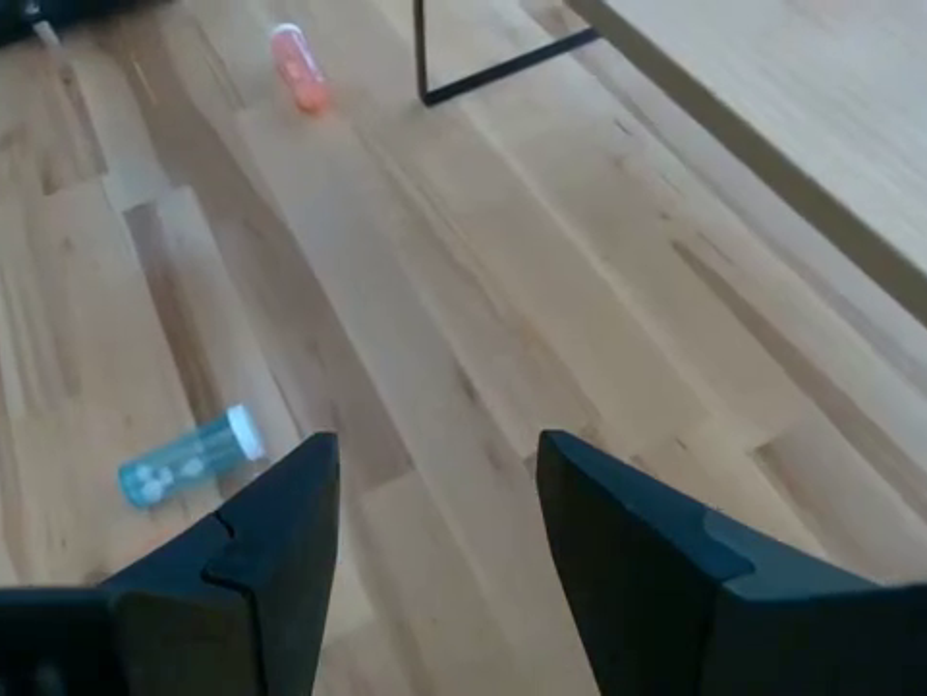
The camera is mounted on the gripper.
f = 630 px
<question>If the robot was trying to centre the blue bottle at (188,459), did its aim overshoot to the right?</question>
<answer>Yes</answer>
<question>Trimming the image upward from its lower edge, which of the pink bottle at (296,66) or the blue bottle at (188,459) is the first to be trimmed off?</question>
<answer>The blue bottle</answer>
